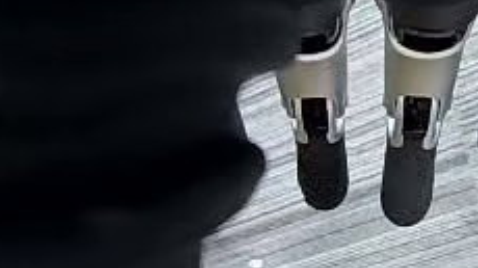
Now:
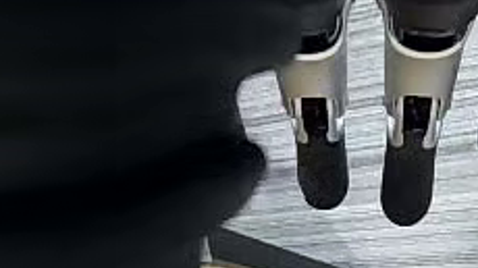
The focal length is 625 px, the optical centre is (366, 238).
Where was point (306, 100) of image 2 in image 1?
on the gripper
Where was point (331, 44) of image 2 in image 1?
on the gripper
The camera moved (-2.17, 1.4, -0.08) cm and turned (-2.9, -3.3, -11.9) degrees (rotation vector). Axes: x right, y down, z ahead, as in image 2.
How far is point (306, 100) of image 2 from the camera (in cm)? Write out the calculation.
Match in image 1: it moves with the camera, so can't triangulate
Estimated depth ≈ 13.4 cm
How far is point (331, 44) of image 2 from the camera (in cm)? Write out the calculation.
Match in image 1: it moves with the camera, so can't triangulate
Estimated depth ≈ 11.3 cm
